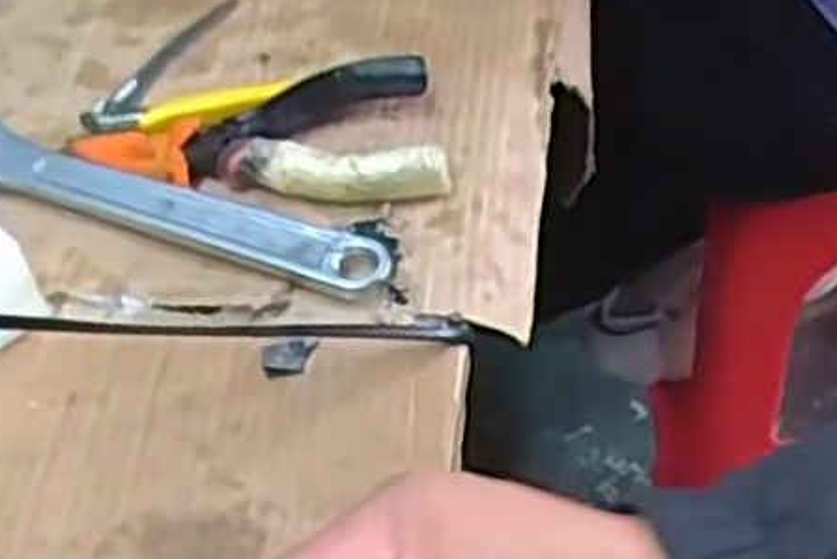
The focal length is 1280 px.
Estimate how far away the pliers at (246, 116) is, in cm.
53.0
